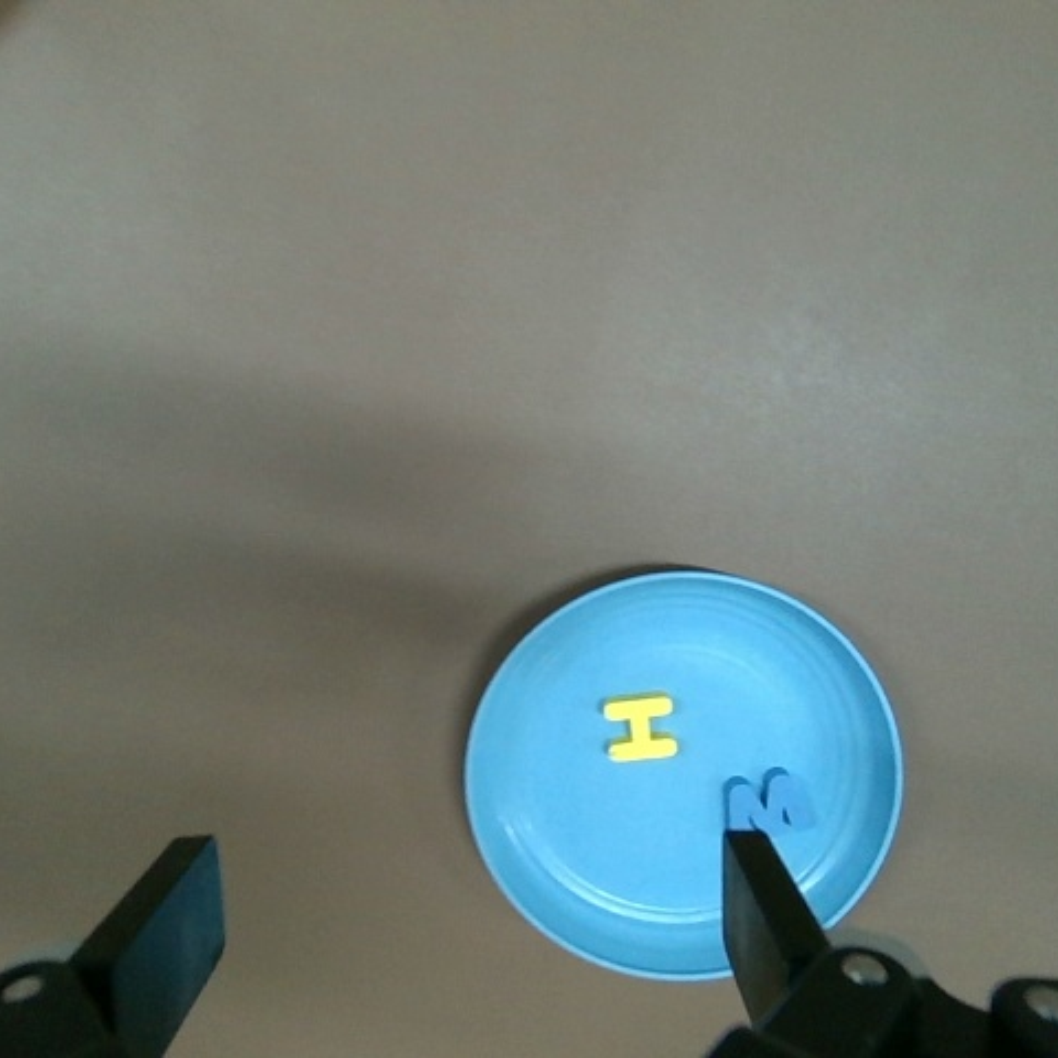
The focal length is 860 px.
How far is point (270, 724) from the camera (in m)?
0.420
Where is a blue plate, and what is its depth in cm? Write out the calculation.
Location: (679, 706)
Opposite edges: (488, 867), (876, 677)
Size in the image = √((876 - 488)² + (867 - 677)²) = 432 px
True size ≈ 19.8 cm
Depth = focal length × true size / size in the image = 860 × 19.8 / 432 = 39.4 cm
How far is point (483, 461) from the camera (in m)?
0.397
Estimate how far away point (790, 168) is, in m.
0.371
